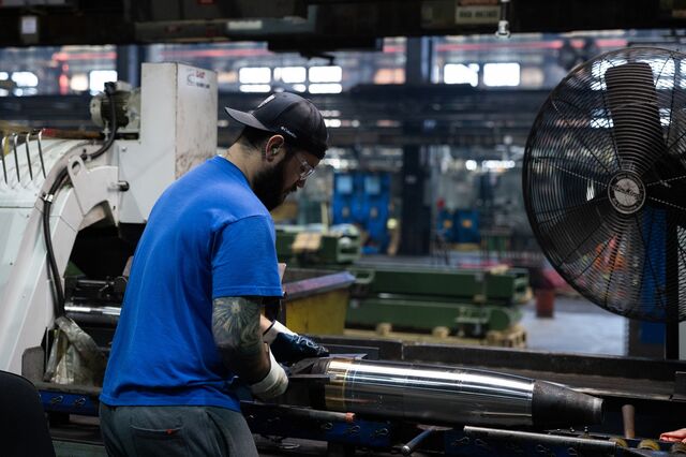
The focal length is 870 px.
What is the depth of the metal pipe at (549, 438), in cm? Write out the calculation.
Opposite edges: (463, 431), (618, 446)
Physical span: about 39.3 cm
Span in pixels = sqrt((618 - 463)^2 + (446 - 431)^2) = 156 px
Distance = focal length * physical span / span in pixels = 870 * 39.3 / 156 = 219.2 cm
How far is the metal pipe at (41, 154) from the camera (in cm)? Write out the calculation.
Opposite edges: (38, 130), (44, 178)
Physical span: about 16.9 cm
Span in pixels = sqrt((44 - 38)^2 + (178 - 130)^2) = 48 px
Distance = focal length * physical span / span in pixels = 870 * 16.9 / 48 = 306.3 cm
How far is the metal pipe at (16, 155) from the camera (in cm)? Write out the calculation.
Opposite edges: (15, 134), (17, 181)
Physical span: about 17.4 cm
Span in pixels = sqrt((17 - 15)^2 + (181 - 134)^2) = 47 px
Distance = focal length * physical span / span in pixels = 870 * 17.4 / 47 = 322.1 cm
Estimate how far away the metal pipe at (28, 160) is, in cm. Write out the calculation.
Opposite edges: (27, 134), (31, 180)
Physical span: about 16.1 cm
Span in pixels = sqrt((31 - 27)^2 + (180 - 134)^2) = 46 px
Distance = focal length * physical span / span in pixels = 870 * 16.1 / 46 = 304.5 cm
